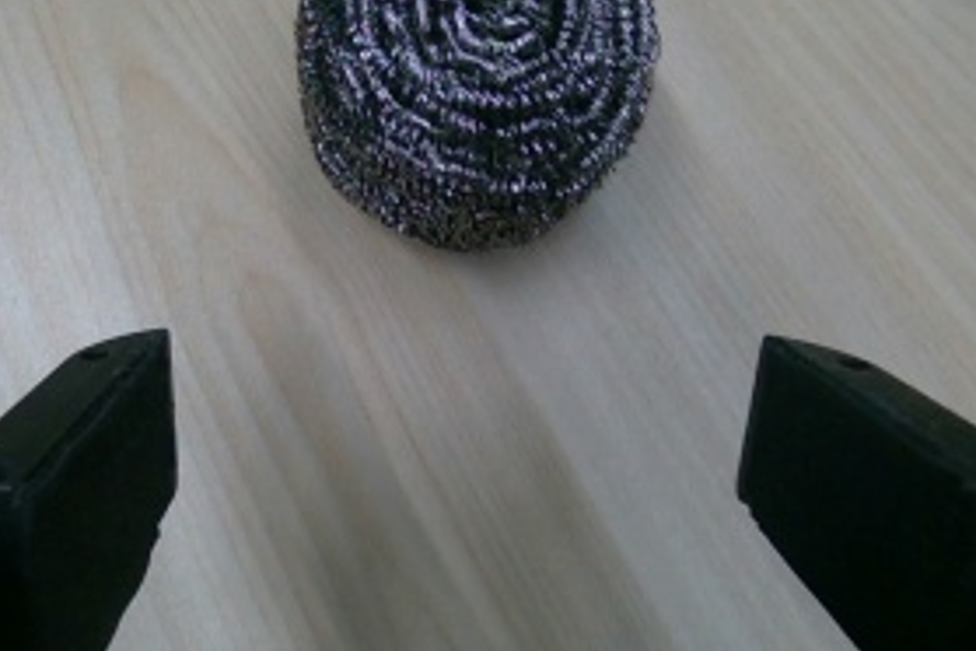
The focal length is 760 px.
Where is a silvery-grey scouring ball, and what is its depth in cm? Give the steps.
Location: (477, 68)
Endpoints: (299, 73), (652, 73)
Span in the image = 652 − 299 = 353 px
Physical span ≈ 5.6 cm
Depth = focal length × physical span ÷ span in the image = 760 × 5.6 ÷ 353 = 12.1 cm
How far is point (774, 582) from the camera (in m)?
0.134
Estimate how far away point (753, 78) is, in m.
0.155
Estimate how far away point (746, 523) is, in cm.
13.6
